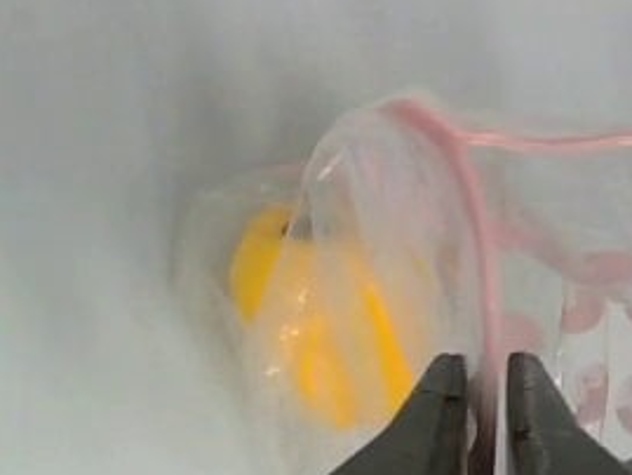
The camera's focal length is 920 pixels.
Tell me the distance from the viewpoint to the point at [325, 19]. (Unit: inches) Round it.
Depth: 16 in.
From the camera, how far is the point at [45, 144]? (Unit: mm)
Looks like 374 mm.
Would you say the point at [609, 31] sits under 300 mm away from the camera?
nope
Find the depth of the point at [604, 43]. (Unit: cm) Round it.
The depth is 43 cm.
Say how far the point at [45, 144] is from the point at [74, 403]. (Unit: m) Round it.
I get 0.10 m.
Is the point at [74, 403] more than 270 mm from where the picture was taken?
yep
